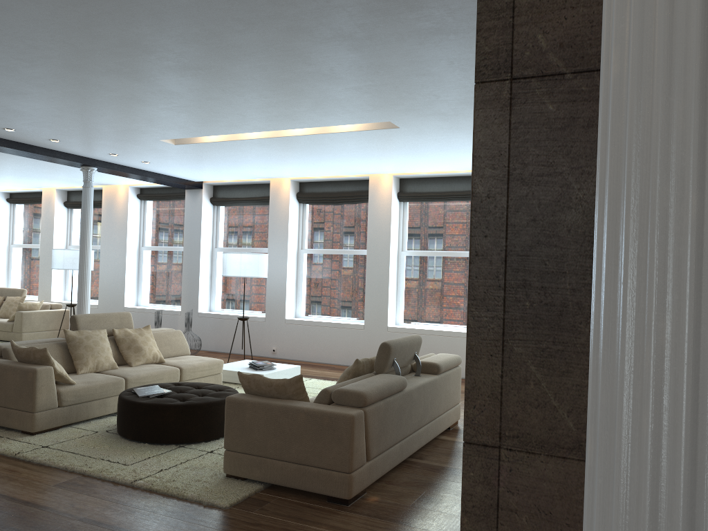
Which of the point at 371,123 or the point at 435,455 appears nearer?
the point at 435,455

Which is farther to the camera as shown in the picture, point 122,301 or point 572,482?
point 122,301

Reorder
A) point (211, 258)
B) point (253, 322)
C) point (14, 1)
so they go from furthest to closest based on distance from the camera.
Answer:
point (211, 258)
point (253, 322)
point (14, 1)

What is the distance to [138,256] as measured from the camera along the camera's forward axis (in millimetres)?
12065

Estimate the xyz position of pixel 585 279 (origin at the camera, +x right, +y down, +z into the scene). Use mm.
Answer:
(598, 37, 1586)

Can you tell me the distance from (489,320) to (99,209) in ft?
40.6

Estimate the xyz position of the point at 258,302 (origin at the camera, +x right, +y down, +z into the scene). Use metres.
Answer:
(-1.68, 0.65, 10.84)

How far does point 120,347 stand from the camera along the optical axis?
6.66 meters

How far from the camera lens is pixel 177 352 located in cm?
746

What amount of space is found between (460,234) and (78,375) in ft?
18.6

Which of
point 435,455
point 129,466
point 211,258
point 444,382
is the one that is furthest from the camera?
point 211,258

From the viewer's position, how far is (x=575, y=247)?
62.9 inches

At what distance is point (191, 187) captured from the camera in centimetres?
1090

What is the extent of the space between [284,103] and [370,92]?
87 centimetres

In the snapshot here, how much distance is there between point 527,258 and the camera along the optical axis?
5.41ft

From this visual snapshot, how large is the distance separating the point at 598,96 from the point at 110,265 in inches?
460

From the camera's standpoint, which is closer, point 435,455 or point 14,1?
point 14,1

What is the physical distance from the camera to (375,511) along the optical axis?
3.82 meters

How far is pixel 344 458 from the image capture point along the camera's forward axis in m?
3.89

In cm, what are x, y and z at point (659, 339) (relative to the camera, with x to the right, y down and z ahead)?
(20, 5, 40)

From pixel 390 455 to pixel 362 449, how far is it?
1.76ft

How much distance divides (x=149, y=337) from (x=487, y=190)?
600cm

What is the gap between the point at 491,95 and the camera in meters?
1.70
